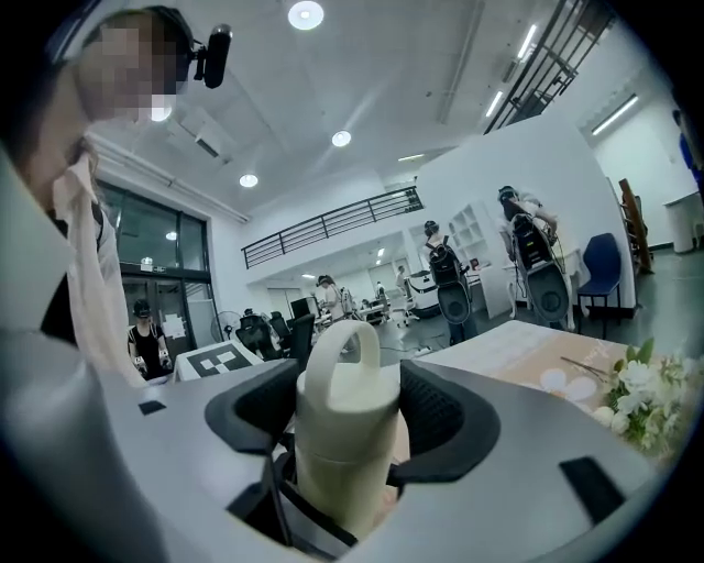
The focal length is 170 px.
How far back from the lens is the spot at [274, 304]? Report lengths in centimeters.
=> 628.9 centimeters or so.
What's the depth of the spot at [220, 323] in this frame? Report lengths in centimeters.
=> Somewhere near 352.5 centimeters.
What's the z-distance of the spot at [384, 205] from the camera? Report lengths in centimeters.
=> Its depth is about 473.8 centimeters.
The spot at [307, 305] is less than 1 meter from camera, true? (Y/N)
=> N
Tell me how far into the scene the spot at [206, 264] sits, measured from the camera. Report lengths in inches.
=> Around 153.1 inches.
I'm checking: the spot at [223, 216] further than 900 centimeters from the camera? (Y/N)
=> N
